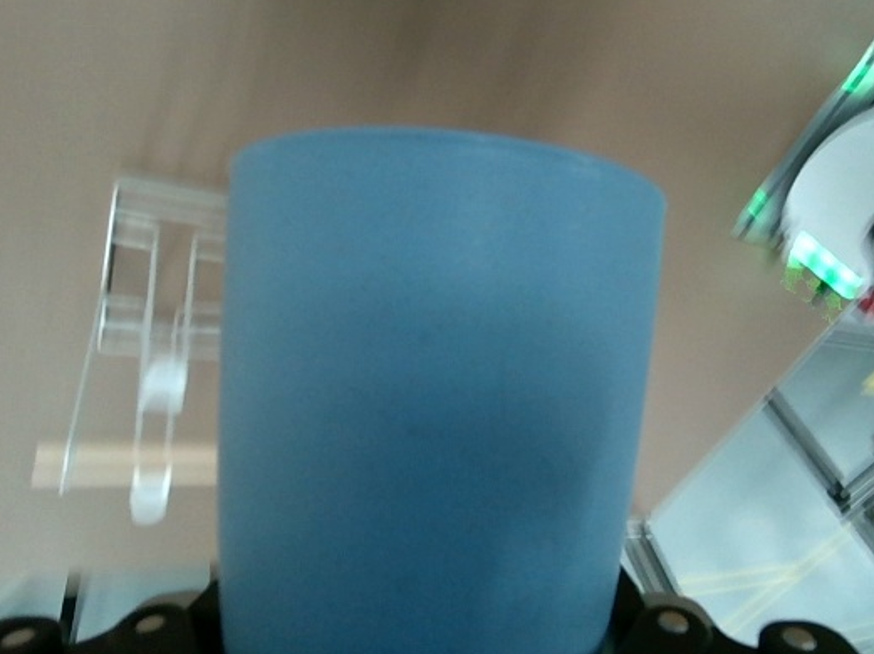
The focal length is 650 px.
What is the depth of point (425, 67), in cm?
42.6
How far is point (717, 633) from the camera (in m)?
0.108
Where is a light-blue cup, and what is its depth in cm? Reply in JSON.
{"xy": [438, 408], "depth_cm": 8.6}
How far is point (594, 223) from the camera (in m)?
0.091
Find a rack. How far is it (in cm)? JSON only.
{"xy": [145, 299], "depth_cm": 47.8}
